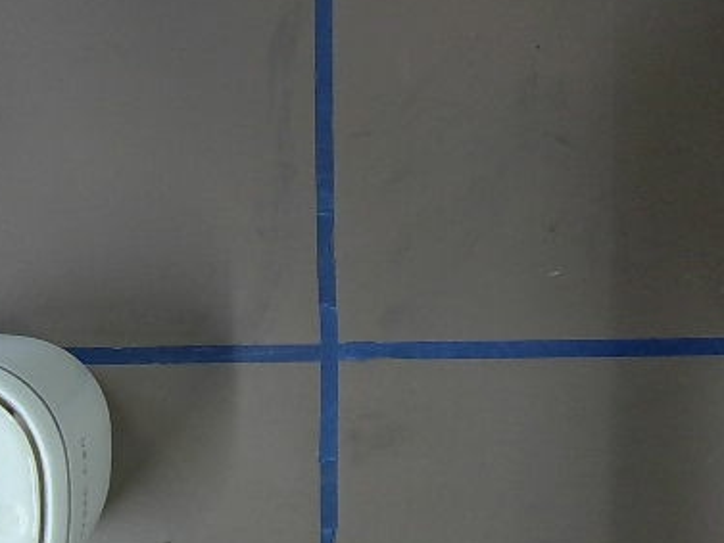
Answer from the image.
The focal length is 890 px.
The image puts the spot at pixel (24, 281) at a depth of 48.0 centimetres.
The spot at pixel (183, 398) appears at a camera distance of 48.8 centimetres.
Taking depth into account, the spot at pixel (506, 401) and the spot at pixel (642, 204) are 13.0 centimetres apart.
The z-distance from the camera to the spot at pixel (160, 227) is 48.4 centimetres.
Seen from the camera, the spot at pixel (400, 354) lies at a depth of 49.5 centimetres.
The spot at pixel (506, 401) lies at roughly 50.0 centimetres from the camera.
